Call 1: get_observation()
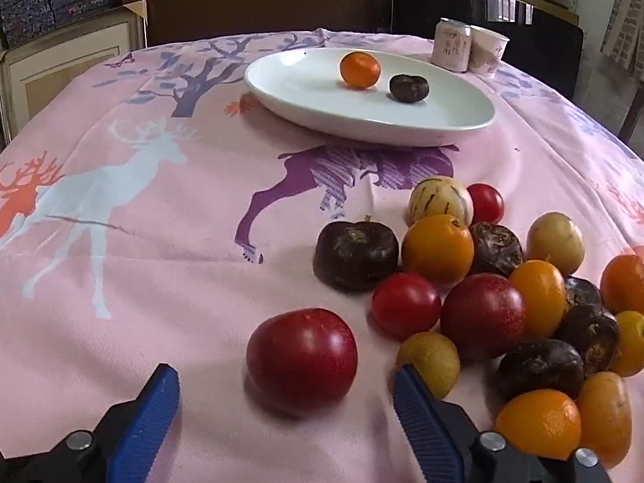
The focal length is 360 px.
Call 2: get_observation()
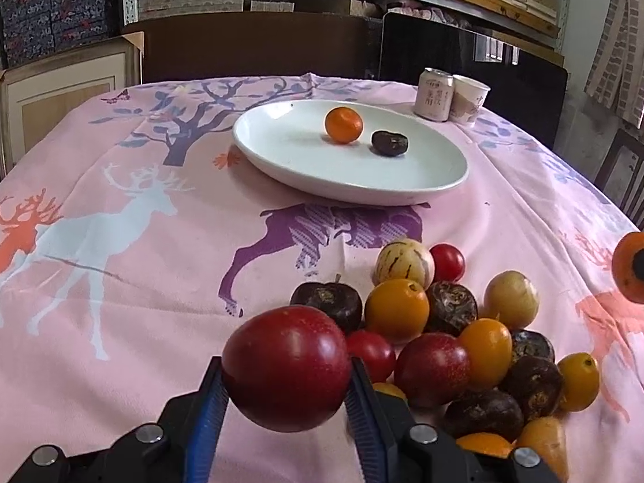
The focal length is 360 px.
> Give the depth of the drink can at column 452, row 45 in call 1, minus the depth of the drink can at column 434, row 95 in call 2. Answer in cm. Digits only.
-7.2
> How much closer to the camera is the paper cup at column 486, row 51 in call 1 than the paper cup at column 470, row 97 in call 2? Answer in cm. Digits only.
7.0
